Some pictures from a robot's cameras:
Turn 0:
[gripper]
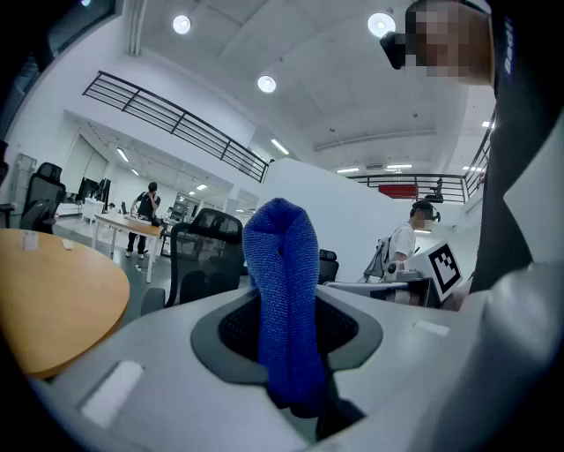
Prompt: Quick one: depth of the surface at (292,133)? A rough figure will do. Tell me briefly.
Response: Approximately 16 ft.

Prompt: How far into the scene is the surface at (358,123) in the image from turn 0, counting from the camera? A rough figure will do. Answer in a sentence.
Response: I'd say 12 ft.

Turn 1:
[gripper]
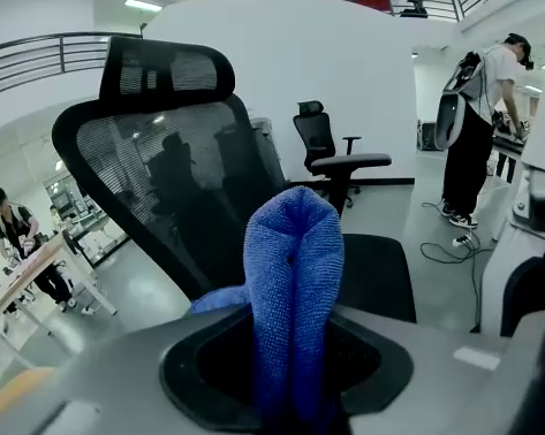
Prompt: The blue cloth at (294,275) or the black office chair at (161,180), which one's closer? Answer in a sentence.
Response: The closer one is the blue cloth.

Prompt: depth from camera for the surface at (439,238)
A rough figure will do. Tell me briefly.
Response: Estimated at 3 ft.

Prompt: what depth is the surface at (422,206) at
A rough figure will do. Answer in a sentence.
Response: That's 5 ft.

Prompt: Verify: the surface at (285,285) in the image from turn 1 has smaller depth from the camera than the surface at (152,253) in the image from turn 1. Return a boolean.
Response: true

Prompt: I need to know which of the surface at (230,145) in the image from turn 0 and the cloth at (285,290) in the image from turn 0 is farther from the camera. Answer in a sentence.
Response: The surface at (230,145) in the image from turn 0 is further.

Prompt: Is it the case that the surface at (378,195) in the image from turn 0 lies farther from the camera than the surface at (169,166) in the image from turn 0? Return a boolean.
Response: false

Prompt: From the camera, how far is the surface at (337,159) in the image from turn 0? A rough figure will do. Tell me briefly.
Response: Roughly 20 ft.

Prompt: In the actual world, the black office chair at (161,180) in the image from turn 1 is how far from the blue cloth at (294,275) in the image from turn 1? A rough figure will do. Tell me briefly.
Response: Around 1 ft, point to point.

